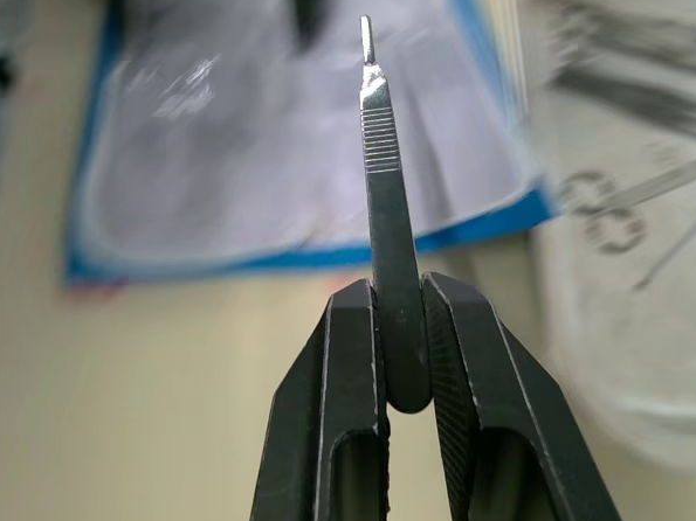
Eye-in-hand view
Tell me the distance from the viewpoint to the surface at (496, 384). 0.063 m
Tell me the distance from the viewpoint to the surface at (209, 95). 0.203 m
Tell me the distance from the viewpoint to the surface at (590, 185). 0.217 m
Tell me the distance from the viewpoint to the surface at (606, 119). 0.236 m
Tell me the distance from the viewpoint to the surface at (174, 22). 0.214 m
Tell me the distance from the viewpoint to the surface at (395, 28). 0.221 m
